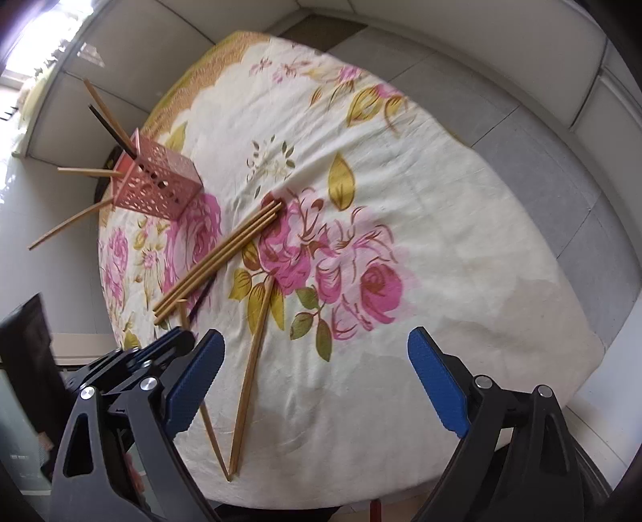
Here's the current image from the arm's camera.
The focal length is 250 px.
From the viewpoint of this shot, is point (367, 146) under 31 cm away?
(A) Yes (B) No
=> A
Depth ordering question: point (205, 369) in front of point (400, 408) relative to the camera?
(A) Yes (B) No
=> A
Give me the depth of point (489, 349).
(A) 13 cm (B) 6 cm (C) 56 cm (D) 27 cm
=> A
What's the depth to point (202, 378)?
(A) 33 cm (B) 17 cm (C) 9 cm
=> C
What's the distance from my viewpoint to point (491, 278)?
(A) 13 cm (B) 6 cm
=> A
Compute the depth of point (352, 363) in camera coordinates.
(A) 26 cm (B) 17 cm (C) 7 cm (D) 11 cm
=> B
